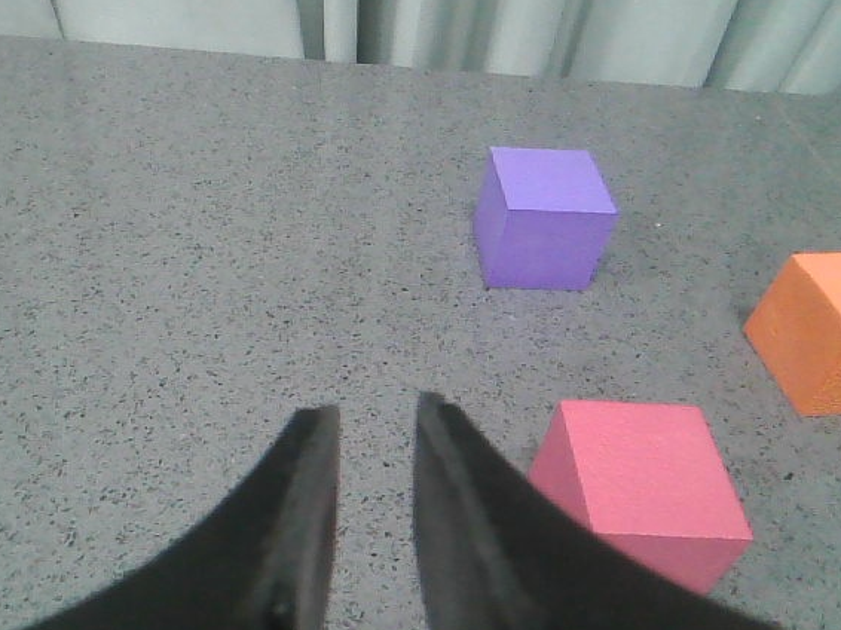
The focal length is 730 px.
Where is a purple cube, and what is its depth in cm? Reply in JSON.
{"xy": [546, 213], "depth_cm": 39.6}
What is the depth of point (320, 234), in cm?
45.6
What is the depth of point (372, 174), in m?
0.51
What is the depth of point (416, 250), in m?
0.45
